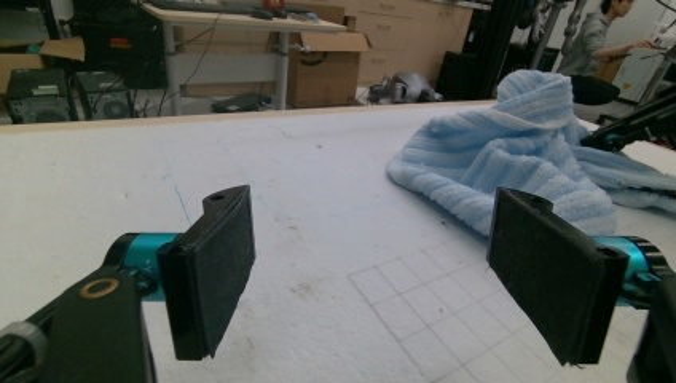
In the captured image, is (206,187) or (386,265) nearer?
(386,265)

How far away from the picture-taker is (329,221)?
0.816ft

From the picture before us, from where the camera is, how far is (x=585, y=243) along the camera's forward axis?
70 mm

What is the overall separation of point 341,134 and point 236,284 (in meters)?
0.323

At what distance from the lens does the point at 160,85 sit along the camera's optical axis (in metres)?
2.279

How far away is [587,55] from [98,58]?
3705 mm

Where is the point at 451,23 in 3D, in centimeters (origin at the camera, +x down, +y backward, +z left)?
(-151.1, -309.0, -102.0)

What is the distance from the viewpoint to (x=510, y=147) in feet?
0.980

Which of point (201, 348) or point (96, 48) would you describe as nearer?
point (201, 348)

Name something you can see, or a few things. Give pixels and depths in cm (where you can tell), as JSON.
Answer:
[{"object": "towel", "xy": [517, 150]}, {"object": "person", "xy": [598, 48], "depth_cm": 283.2}]

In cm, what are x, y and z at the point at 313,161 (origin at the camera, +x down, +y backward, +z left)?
(-2.8, -32.9, 2.4)

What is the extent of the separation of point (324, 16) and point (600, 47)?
2.282 m

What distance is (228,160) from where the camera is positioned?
0.310 meters

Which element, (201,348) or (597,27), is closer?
(201,348)

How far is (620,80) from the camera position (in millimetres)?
3189

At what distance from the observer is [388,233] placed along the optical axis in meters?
0.245

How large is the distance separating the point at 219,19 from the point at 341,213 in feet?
4.701

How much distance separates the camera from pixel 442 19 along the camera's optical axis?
3.027 m
